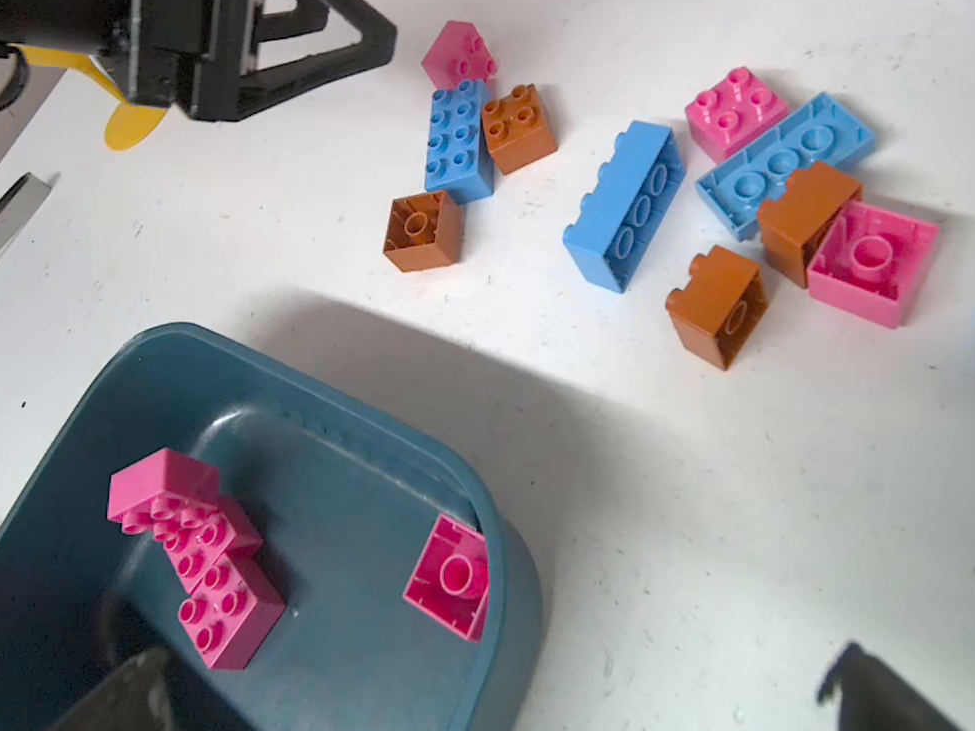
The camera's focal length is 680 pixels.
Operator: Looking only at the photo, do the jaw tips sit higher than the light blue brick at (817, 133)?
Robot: no
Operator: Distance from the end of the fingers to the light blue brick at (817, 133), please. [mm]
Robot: ~257 mm
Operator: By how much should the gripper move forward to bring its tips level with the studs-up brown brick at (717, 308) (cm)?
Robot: ~15.4 cm
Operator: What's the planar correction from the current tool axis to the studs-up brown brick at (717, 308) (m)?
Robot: right by 0.079 m, then down by 0.024 m
